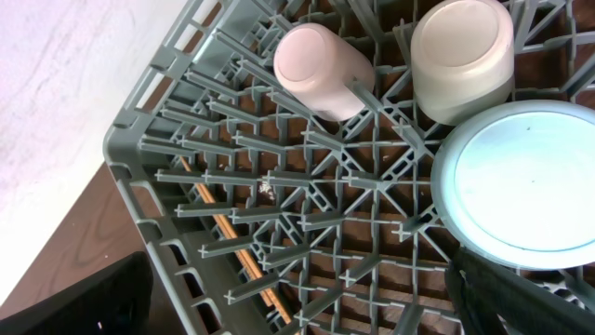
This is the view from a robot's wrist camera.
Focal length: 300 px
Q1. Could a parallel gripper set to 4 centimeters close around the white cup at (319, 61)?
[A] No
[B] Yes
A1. A

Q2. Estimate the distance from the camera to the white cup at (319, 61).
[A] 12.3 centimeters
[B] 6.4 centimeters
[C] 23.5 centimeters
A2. C

